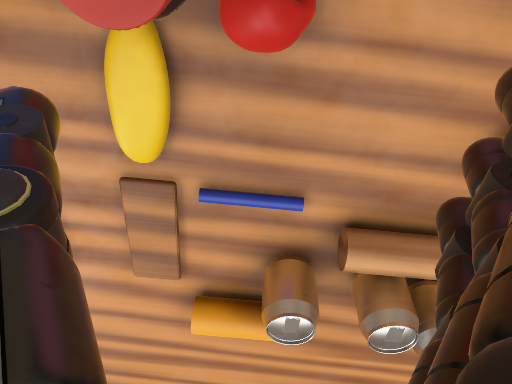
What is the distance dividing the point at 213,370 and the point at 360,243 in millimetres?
345

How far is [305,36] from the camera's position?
0.295 metres

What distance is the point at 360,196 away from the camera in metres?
0.383

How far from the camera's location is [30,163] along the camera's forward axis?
0.113m

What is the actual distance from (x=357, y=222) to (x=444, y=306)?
0.273 meters

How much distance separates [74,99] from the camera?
13.19 inches

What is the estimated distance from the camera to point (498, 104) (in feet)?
0.456

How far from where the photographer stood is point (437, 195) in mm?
378

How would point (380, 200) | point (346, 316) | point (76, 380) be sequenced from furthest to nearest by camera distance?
point (346, 316), point (380, 200), point (76, 380)

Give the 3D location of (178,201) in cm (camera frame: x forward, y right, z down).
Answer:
(39.7, -7.8, 0.9)

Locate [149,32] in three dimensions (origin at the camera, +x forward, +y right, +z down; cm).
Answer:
(28.3, -7.6, -11.4)

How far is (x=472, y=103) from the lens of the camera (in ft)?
1.052

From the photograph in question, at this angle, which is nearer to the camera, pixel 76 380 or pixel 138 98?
pixel 76 380

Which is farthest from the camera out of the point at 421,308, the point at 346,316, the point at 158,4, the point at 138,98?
the point at 346,316

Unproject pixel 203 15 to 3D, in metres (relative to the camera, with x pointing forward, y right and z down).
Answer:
(0.290, -0.038, -0.129)

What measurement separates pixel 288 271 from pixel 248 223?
64 mm

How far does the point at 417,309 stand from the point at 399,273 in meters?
0.070

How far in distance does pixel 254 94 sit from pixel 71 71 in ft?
0.488

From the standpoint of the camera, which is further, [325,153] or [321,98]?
[325,153]

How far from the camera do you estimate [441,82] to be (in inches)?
12.26

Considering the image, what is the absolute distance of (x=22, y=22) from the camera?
29.9cm

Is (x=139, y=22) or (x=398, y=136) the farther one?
(x=398, y=136)

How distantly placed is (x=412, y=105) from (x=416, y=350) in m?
0.254
